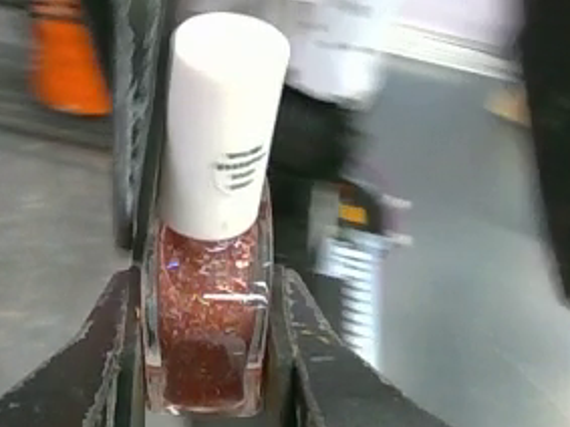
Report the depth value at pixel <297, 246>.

roughly 66.2 cm

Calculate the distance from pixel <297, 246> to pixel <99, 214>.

roughly 16.5 cm

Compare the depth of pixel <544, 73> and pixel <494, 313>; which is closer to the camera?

pixel <544, 73>

